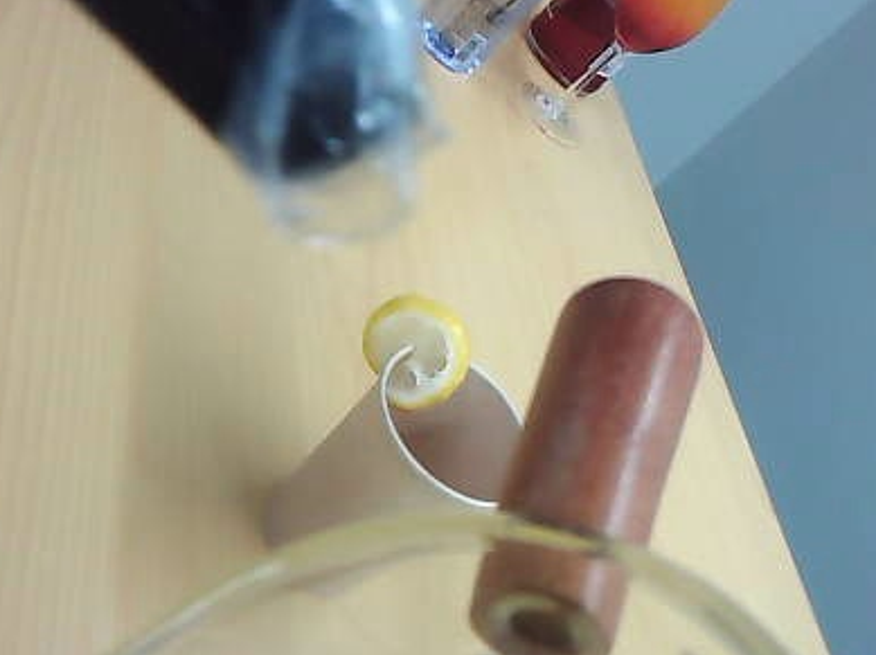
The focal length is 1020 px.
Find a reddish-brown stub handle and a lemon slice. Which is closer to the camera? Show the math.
Reddish-brown stub handle: at (627, 350), depth ≈ 11.2 cm
Lemon slice: at (410, 322), depth ≈ 39.4 cm
Compare the depths: 11.2 < 39.4
Answer: reddish-brown stub handle
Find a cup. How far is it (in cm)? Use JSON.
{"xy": [390, 458], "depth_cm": 36.1}
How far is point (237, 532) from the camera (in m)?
0.41
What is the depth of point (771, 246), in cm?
242.0
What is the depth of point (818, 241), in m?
2.31
